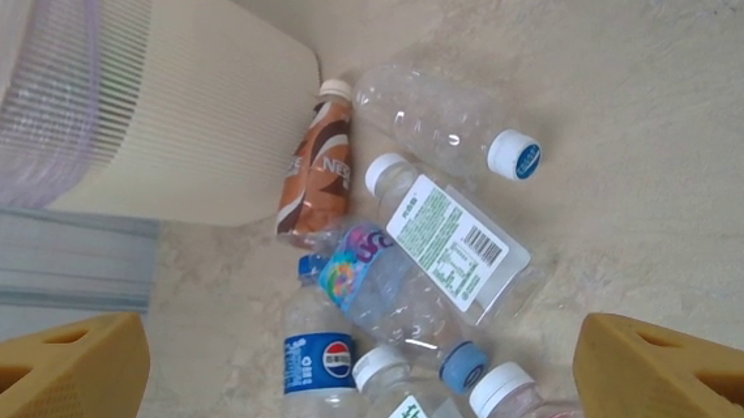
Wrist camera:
<question>find the forward offset of the brown-orange bottle near <317, 178> from the fingertips along the approach axis
Roughly is fine.</question>
<answer>33 centimetres</answer>
<question>Should the TCP slide left or right to align with the cap near <512, 152>?</question>
<answer>right</answer>
<question>In image terms, is the brown-orange bottle near <317, 178> left of the end effector? Answer yes or no.</question>
<answer>yes</answer>
<question>Along the line the hand is pointing, how far ahead of the fingertips does the cap near <512, 152> lie? Roughly is fine.</question>
<answer>23 centimetres</answer>
